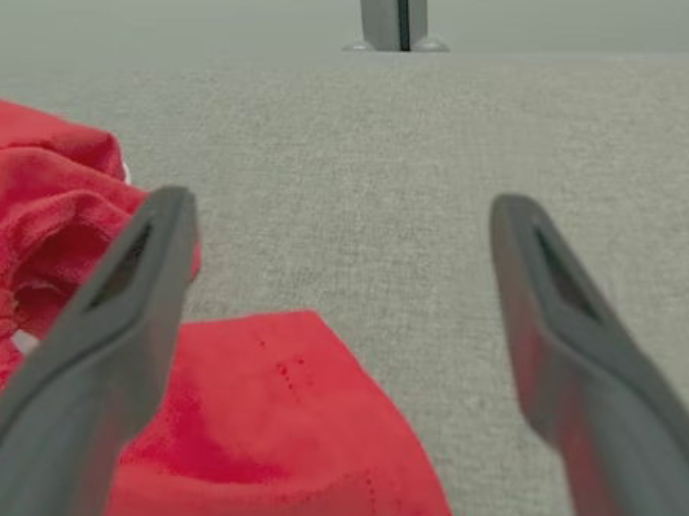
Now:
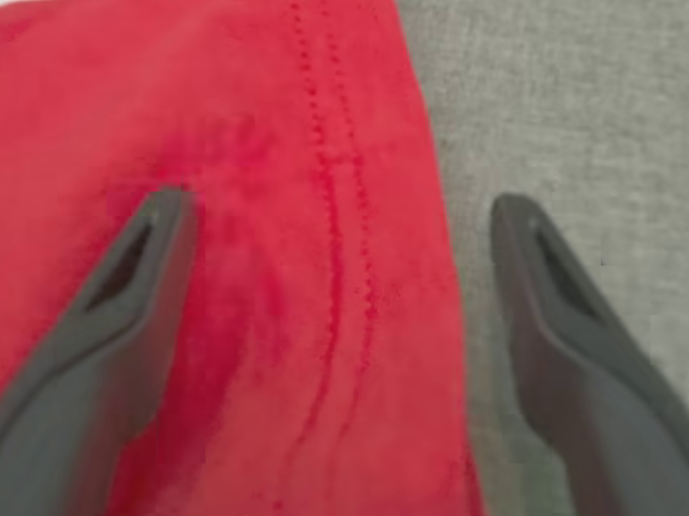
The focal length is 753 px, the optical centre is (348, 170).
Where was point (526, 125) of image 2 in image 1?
[441, 134]
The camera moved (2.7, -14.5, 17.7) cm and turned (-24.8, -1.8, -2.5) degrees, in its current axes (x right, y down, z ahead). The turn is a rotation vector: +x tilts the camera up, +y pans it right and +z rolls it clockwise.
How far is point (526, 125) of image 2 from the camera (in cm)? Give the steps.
Same point in image 1: (441, 134)
Lens distortion: small
Without the rotation = (441, 134) rotated by (24.8, 1.8, 2.5) degrees = (488, -218)
Shift in y = -218 - 125 = -343 px
Pixels from centre = -218 - 170 = -388 px
Depth = (focal length * move down - pixels from centre * move ahead) / shift = (753 * (-14.5) - (-388) * 17.7) / (-343) = (-10918.5 - (-6867.6)) / (-343) = -4050.9 / (-343) = 11.8 cm
